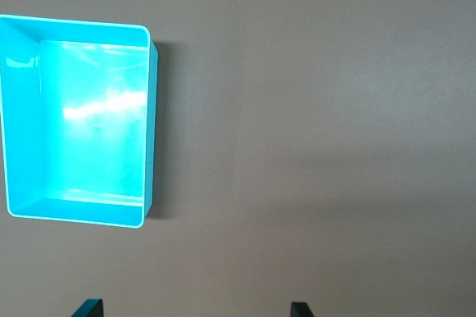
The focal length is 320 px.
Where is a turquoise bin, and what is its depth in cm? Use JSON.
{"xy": [77, 81], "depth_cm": 58.9}
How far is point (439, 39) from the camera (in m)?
0.550
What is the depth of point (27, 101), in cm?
56.5
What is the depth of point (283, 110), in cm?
58.8
